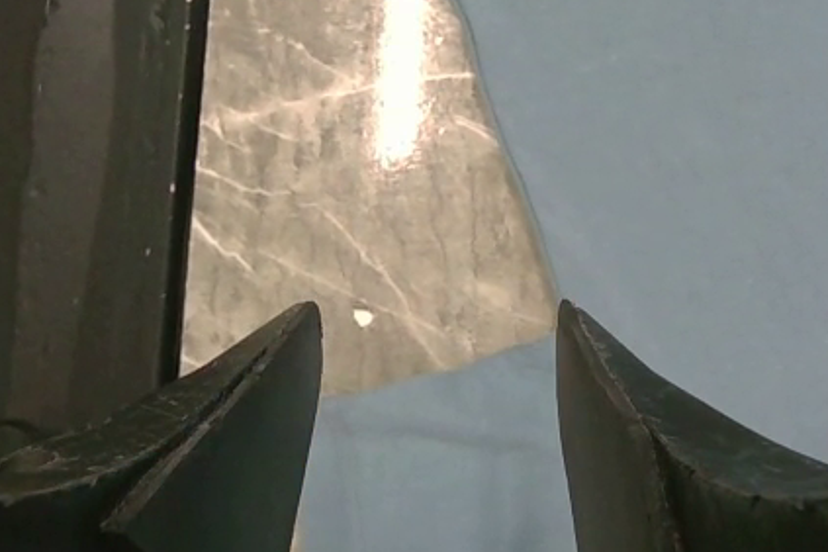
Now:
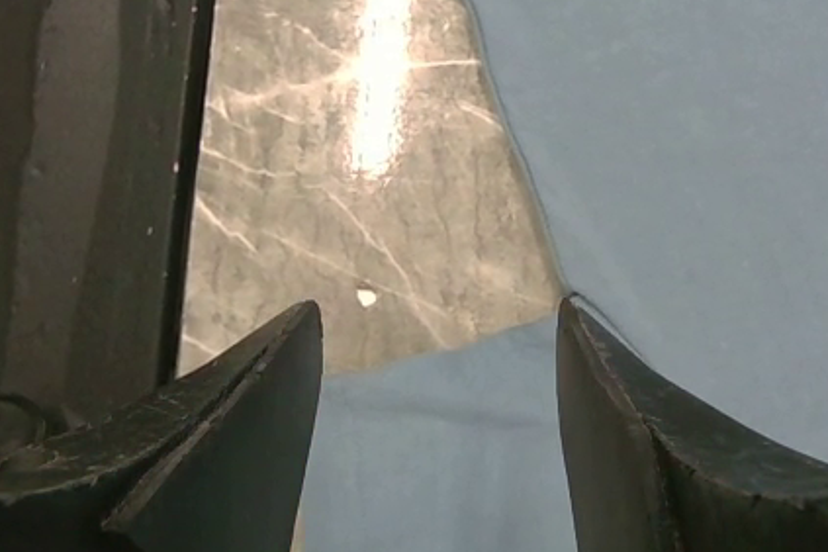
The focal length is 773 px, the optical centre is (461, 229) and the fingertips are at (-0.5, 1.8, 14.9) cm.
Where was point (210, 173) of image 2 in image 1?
[206, 192]
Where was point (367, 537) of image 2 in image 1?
out of view
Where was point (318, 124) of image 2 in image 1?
[312, 141]
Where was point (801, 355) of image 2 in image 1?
[809, 375]
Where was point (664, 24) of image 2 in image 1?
[664, 32]
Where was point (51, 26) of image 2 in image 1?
[48, 47]
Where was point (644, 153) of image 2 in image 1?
[644, 167]
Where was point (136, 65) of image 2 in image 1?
[131, 85]
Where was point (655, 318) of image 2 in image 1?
[656, 337]
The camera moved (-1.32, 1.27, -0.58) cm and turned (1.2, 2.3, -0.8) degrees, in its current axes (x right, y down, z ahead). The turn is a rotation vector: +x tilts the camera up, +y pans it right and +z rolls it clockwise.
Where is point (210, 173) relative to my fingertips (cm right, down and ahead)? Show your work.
Match in image 1: (206, 192)
Lens distortion: small
Without the rotation = (206, 192) rotated by (-1.2, -2.3, 0.8) degrees = (172, 204)
Shift in x = 172 - 210 = -38 px
Pixels from centre = 172 - 461 = -289 px
Depth = (focal length * move right - pixels from centre * move ahead) / shift = (773 * (-1.32) - (-289) * (-0.58)) / (-38) = (-1020.36 - 167.62) / (-38) = -1187.98 / (-38) = 31.3 cm
Right of the camera = (x - centre x) * depth / focal length = (210 - 461) * 31.3 / 773 = -10.2 cm
Down from the camera = (y - centre y) * depth / focal length = (173 - 229) * 31.3 / 773 = -2.3 cm
From the fingertips = (right, down, depth) - fingertips = (-10.2, -2.3, 31.3) - (-0.5, 1.8, 14.9) = (-9.7, -4.1, 16.4) cm
Is that point where the fingertips would close? no
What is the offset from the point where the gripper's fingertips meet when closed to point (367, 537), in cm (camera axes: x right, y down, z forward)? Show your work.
Match in image 1: out of view, so can't triangulate
Depth by eye: about 28.4 cm
Right of the camera = (x - centre x) * depth / focal length = (367 - 461) * 28.4 / 773 = -3.5 cm
Down from the camera = (y - centre y) * depth / focal length = (537 - 229) * 28.4 / 773 = 11.3 cm
From the fingertips = (right, down, depth) - fingertips = (-3.5, 11.3, 28.4) - (-0.5, 1.8, 14.9) = (-3.0, 9.5, 13.5) cm
Is that point where the fingertips would close? no
